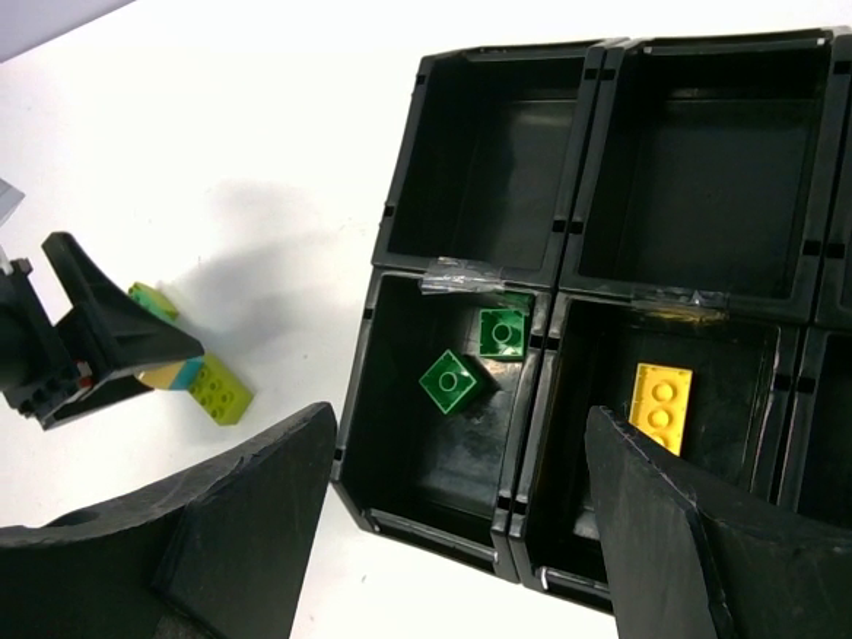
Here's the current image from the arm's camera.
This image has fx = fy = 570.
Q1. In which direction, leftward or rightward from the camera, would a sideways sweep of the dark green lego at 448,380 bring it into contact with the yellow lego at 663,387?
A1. Rightward.

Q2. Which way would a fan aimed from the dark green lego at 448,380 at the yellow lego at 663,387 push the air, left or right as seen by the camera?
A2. Right.

